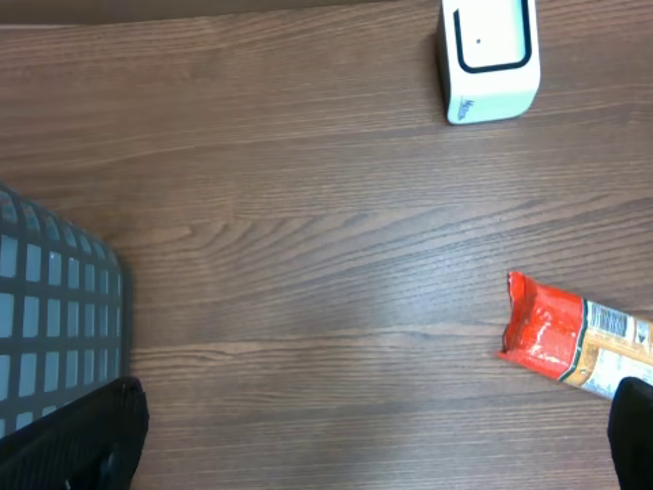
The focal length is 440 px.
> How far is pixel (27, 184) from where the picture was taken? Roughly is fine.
about 518 mm
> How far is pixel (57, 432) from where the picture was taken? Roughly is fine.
about 76 mm
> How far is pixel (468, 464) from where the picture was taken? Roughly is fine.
about 406 mm
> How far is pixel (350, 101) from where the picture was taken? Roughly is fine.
about 497 mm
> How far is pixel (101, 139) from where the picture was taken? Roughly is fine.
about 520 mm
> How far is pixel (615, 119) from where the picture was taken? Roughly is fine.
about 458 mm
